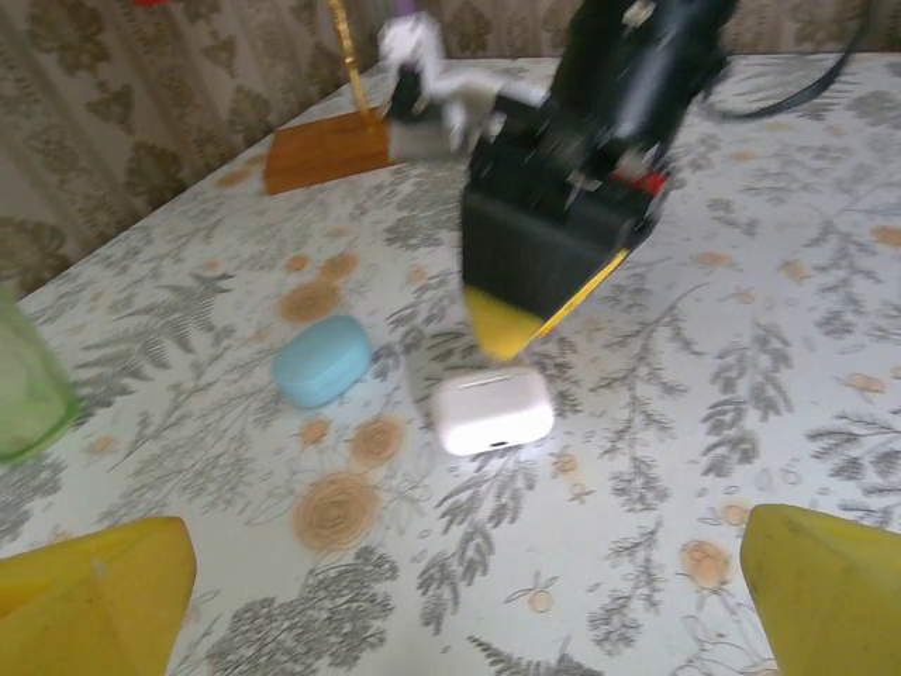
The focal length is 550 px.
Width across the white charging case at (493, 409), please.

Around 39 mm

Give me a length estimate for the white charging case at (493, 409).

Around 58 mm

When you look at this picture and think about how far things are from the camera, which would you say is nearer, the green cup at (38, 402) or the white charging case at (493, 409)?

The white charging case

